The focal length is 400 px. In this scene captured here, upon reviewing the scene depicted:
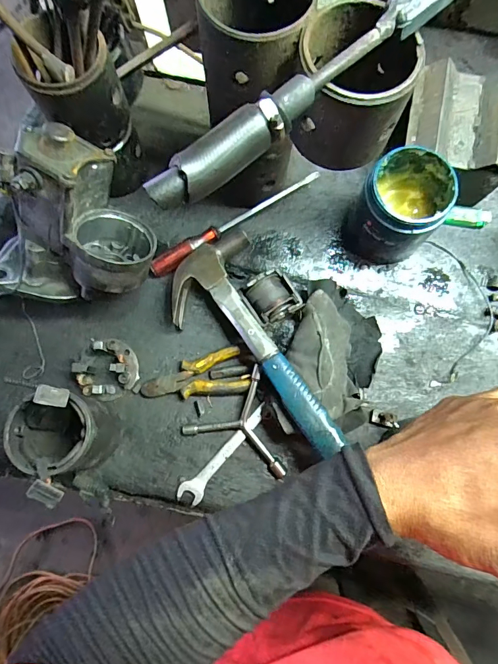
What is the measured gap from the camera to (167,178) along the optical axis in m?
0.254

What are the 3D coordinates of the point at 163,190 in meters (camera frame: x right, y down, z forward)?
(-0.053, -0.088, 0.252)

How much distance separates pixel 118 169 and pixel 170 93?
0.164 meters

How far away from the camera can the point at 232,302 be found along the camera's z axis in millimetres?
455

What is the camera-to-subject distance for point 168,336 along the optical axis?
0.492 m

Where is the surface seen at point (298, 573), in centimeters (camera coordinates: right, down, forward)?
(2.9, 14.0, 22.8)

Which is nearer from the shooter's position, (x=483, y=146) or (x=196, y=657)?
(x=196, y=657)

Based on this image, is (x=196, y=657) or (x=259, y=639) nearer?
(x=196, y=657)

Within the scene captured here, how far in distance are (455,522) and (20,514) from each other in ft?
4.646

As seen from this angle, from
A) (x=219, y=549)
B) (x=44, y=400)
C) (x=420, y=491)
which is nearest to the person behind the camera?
(x=420, y=491)

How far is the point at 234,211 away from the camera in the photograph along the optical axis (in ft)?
1.687

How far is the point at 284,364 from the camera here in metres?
0.426

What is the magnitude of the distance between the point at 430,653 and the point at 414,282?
415 millimetres

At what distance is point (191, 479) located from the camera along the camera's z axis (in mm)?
451

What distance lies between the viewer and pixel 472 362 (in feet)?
1.550

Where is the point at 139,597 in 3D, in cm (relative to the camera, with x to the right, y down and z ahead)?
(-6.3, 15.3, 22.9)

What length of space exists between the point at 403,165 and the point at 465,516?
377 mm

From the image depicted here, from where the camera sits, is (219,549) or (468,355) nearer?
(219,549)

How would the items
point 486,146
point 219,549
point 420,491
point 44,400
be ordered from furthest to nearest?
point 486,146
point 44,400
point 219,549
point 420,491

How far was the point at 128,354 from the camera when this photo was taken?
48.0 cm

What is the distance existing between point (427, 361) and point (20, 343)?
1.605ft

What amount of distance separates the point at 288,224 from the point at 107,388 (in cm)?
29.9

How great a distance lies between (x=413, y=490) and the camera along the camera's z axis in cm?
21.4
